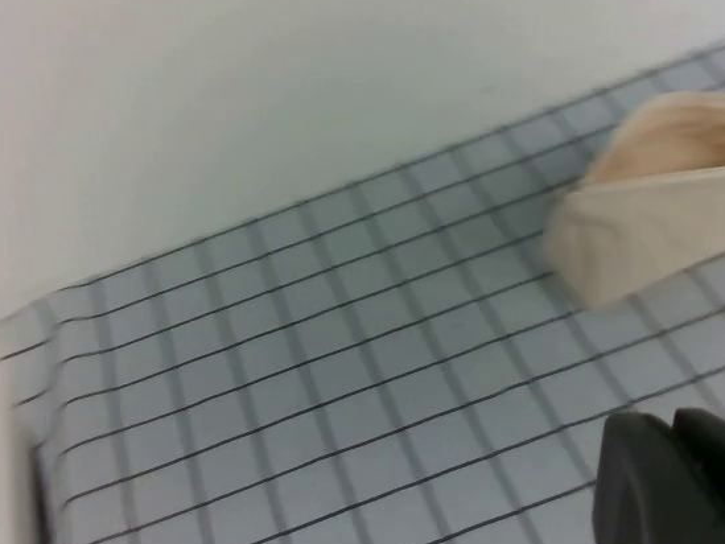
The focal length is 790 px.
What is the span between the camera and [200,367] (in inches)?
24.58

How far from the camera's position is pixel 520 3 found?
64.2cm

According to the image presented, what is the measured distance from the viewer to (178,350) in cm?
64.0

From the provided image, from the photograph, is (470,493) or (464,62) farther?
(464,62)

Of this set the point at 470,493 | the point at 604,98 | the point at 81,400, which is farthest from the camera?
the point at 604,98

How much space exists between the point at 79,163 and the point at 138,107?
6.6 centimetres

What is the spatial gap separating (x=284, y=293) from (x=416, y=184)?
15.6 cm

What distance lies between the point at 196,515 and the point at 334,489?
3.84 inches

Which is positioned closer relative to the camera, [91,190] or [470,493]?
[470,493]

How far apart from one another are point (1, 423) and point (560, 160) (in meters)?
0.506

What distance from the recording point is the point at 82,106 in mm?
577

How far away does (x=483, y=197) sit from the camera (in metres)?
0.679

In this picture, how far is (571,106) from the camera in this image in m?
0.727

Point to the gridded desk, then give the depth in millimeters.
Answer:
(328,378), 595 millimeters

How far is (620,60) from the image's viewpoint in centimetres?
72.2

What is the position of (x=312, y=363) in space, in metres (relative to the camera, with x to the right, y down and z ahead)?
(-0.038, 0.070, 0.607)

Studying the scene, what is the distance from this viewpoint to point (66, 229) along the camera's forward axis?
65.6 cm

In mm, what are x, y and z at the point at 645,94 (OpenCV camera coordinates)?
(251, -158, 719)
